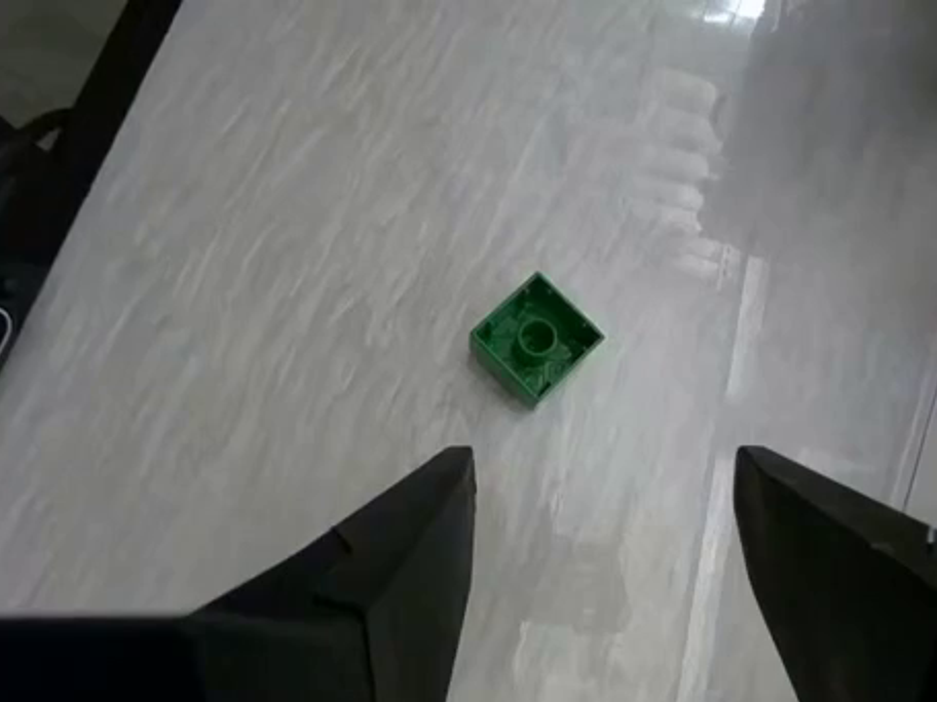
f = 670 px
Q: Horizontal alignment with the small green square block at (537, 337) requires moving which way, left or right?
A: left
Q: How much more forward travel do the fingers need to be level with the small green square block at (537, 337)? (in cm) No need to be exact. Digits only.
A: 12
